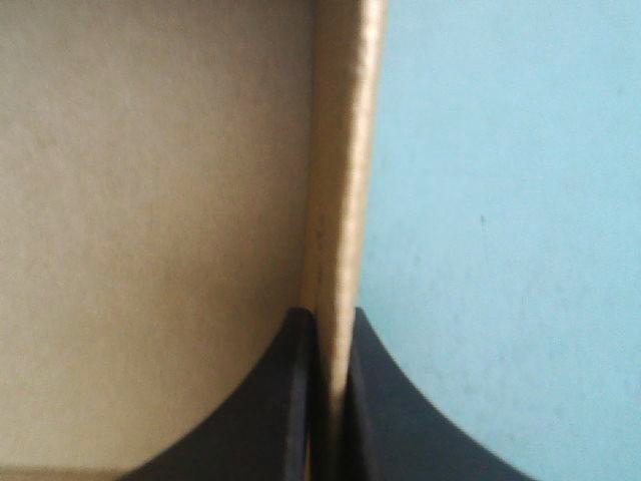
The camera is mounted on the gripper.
**Question:** Range to point (366, 417)? Tell me briefly.
**Answer:** Somewhere near 7.5 centimeters.

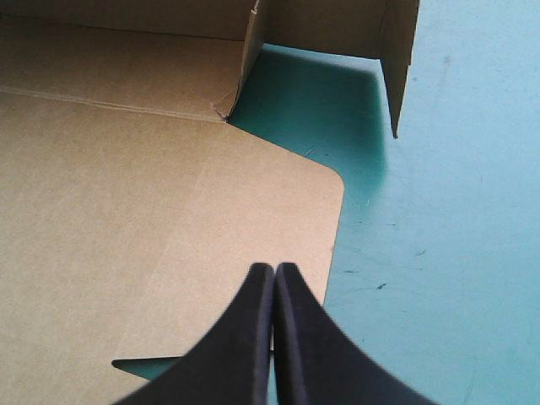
**Question:** Range to point (481, 73)? Tell me briefly.
**Answer:** Somewhere near 33.7 centimeters.

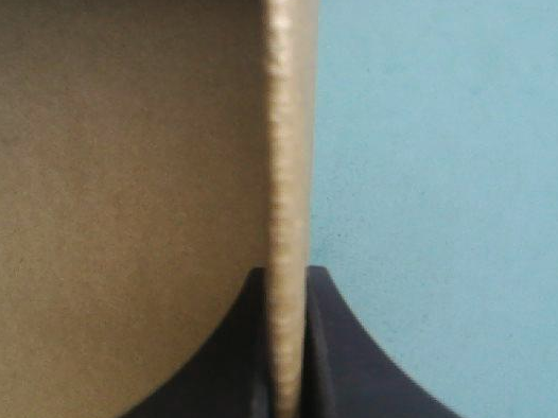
**Question:** Range to point (364, 36)? Tell me briefly.
**Answer:** Somewhere near 48.1 centimeters.

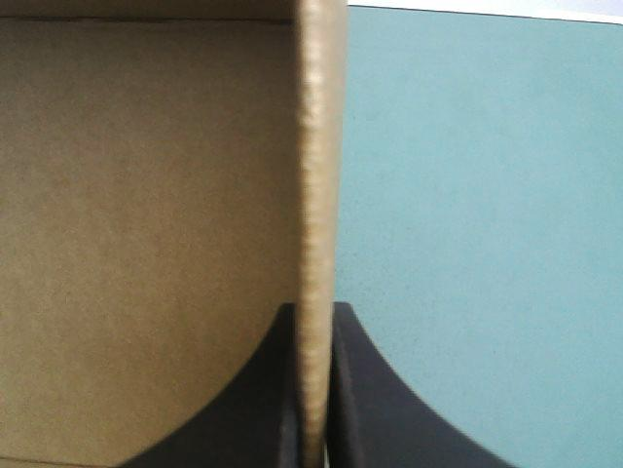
**Question:** Range to point (509, 127)? Tell me briefly.
**Answer:** Somewhere near 47.8 centimeters.

